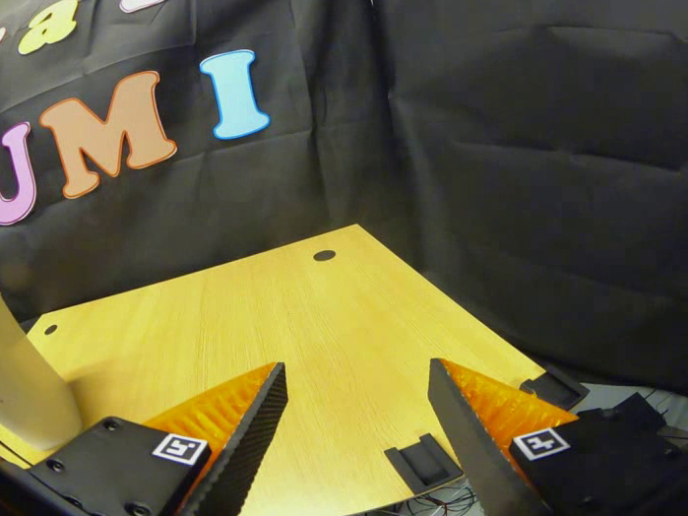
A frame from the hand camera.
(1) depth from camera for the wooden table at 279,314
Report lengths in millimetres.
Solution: 592 mm
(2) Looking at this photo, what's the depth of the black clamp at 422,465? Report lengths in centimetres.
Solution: 26.4 cm
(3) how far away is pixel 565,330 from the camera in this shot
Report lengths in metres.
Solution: 0.754 m
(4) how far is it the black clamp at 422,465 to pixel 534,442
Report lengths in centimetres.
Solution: 27.4 cm
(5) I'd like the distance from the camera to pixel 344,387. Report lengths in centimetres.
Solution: 40.5 cm
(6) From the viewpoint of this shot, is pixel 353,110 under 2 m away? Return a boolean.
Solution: true
